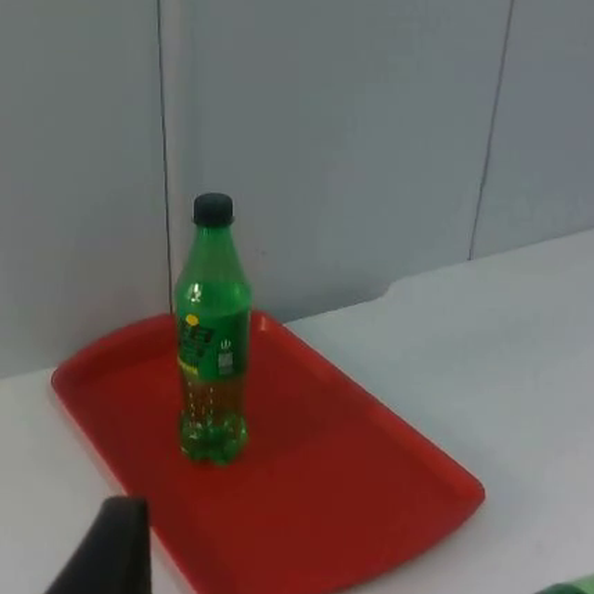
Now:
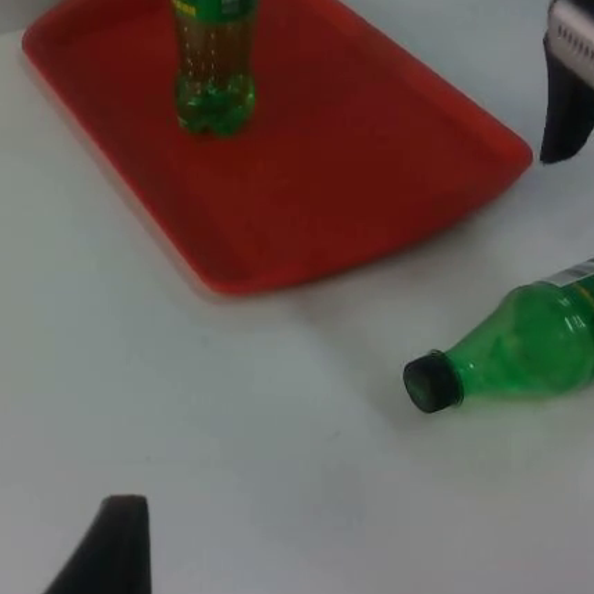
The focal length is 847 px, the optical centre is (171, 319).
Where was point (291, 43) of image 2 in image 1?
[276, 385]
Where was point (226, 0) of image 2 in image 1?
[222, 365]
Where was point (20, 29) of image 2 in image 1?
[51, 367]
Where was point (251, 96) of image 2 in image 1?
[243, 431]
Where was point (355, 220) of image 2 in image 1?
[335, 547]
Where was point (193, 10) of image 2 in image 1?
[195, 370]
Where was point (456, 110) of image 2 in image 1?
[417, 449]
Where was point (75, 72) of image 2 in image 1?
[95, 406]
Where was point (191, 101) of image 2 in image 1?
[193, 435]
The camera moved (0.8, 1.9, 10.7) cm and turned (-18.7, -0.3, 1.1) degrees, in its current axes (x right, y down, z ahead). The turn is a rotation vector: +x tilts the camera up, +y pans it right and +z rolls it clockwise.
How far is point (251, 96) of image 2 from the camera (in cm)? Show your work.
Same point in image 1: (243, 431)
Lens distortion: small
With the camera's turn undone = (243, 431) rotated by (18.7, 0.3, -1.1) degrees = (248, 150)
Shift in y = 150 - 96 = 54 px
Pixels from centre = 150 - 319 = -169 px
Depth = (focal length · move down - pixels from centre · move ahead) / shift = (847 · 1.9 - (-169) · 10.7) / 54 = (1609.3 - (-1808.3)) / 54 = 3417.6 / 54 = 63.3 cm
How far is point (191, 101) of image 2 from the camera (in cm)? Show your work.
Same point in image 1: (193, 435)
Lens distortion: small
With the camera's turn undone = (193, 435) rotated by (18.7, 0.3, -1.1) degrees = (197, 155)
Shift in y = 155 - 101 = 54 px
Pixels from centre = 155 - 319 = -164 px
Depth = (focal length · move down - pixels from centre · move ahead) / shift = (847 · 1.9 - (-164) · 10.7) / 54 = (1609.3 - (-1754.8)) / 54 = 3364.1 / 54 = 62.3 cm
